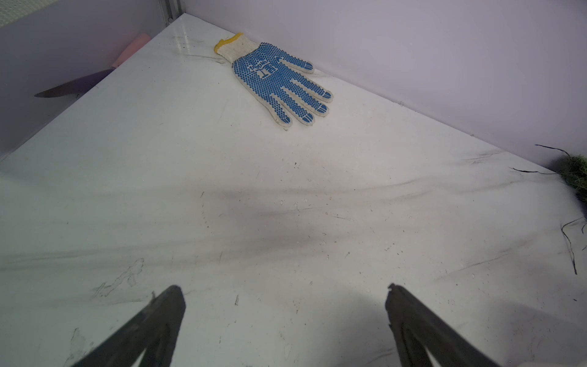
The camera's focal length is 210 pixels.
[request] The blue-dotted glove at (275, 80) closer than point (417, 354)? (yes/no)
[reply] no
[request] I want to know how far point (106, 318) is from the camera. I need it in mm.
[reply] 183 mm, roughly.
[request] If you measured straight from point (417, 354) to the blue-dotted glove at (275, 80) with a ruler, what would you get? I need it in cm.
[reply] Approximately 37.2 cm.
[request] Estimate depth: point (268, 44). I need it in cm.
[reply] Maybe 39.5 cm.
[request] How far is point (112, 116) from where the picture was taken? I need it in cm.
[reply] Roughly 27.2 cm.
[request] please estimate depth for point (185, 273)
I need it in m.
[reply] About 0.211 m from the camera.
